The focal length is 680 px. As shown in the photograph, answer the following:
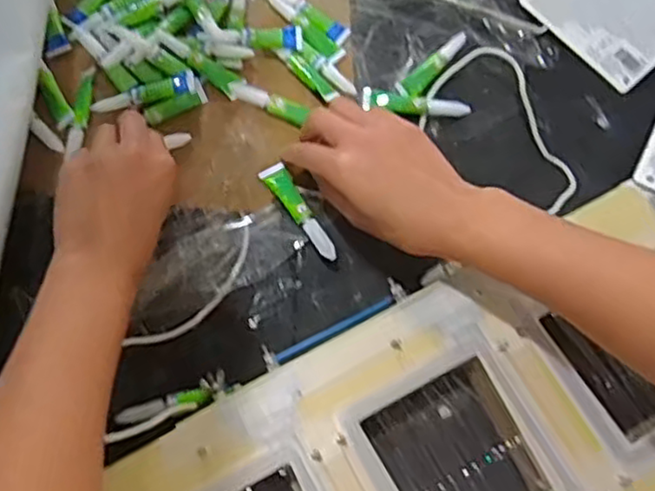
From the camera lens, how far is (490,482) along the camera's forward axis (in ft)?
1.470

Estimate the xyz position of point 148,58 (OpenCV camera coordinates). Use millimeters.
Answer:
(-137, -143, 493)

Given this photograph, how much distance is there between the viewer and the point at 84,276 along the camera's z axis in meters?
0.369

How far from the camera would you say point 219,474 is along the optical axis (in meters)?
0.414

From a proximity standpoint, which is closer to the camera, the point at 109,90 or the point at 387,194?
the point at 387,194

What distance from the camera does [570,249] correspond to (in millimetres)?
392

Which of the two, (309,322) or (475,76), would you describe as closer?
(309,322)

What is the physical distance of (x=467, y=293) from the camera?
47.2 centimetres

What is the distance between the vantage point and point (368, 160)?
436 mm

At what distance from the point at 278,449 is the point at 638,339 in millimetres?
204

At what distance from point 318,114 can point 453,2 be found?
7.90 inches

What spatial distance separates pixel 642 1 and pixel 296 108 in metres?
0.317

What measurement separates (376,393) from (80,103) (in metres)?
0.293

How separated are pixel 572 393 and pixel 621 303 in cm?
10.1

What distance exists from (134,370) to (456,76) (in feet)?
1.132

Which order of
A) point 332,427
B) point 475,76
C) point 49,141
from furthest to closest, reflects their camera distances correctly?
point 475,76 > point 49,141 > point 332,427

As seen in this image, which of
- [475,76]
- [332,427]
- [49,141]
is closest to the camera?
[332,427]

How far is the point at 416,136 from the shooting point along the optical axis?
0.453 m

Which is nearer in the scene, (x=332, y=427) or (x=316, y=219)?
(x=332, y=427)

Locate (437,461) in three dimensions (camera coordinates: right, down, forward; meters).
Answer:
(0.063, 0.125, 0.446)

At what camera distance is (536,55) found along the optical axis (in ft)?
1.909

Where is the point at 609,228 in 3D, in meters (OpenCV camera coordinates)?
(0.193, -0.016, 0.505)

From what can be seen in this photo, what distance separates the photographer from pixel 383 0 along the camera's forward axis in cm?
57.8
